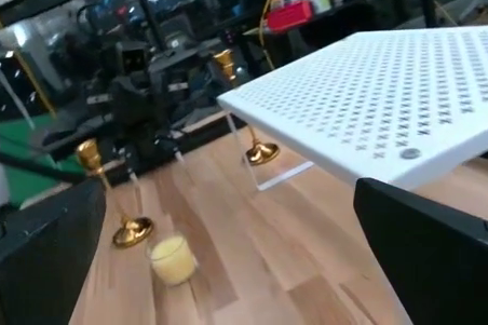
1. how much to nudge the hand left or right for the yellow candle
Answer in cm. Use a full sentence.
The sideways correction needed to align the end effector with the yellow candle is 4.5 cm left.
2. How far forward is the yellow candle, measured from the fingertips along where the gripper points? Answer in cm. Use a full sentence.
Moving straight along its axis, the tool tip reaches the level of the yellow candle after 22.0 cm.
